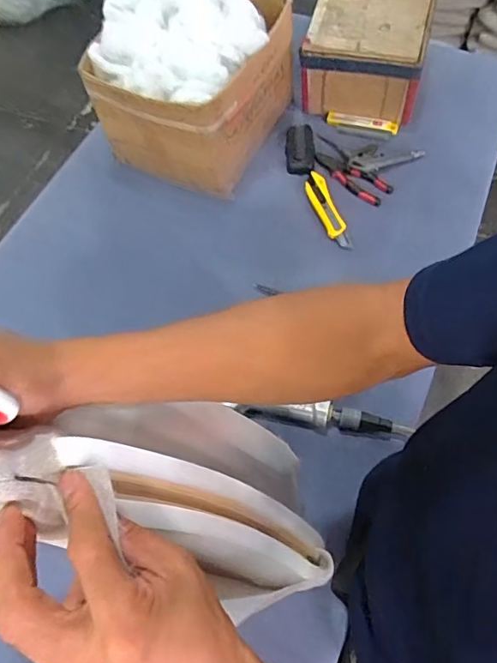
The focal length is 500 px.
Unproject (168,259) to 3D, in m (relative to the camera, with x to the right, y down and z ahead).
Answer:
(-0.131, -0.119, 0.834)

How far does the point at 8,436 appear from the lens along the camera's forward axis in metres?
0.274

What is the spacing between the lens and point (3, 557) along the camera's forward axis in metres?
0.235

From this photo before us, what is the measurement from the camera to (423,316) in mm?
326

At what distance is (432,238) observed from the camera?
0.863m

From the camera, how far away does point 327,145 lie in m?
0.923

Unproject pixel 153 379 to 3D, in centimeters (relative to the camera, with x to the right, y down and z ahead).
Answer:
(-6.0, 3.1, 32.2)

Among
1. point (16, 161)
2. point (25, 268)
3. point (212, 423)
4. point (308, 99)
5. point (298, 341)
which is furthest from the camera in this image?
point (16, 161)

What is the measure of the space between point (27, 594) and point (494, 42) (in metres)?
1.819

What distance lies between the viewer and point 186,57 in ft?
2.552

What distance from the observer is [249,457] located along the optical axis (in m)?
0.460

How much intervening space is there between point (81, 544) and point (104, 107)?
30.37 inches

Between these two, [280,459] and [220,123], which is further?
[220,123]

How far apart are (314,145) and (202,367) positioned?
0.715m

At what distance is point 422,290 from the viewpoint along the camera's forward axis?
0.336 m

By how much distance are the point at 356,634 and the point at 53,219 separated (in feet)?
2.502

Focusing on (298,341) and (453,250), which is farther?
(453,250)

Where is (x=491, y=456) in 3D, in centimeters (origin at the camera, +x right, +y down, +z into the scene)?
(14.7, 7.6, 29.1)

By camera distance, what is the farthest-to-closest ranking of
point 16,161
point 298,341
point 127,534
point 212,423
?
1. point 16,161
2. point 212,423
3. point 298,341
4. point 127,534

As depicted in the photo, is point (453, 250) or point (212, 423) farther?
point (453, 250)

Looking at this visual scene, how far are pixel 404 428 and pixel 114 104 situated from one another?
2.183 feet

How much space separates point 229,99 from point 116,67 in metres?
0.190

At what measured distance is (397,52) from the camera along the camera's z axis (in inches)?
33.45
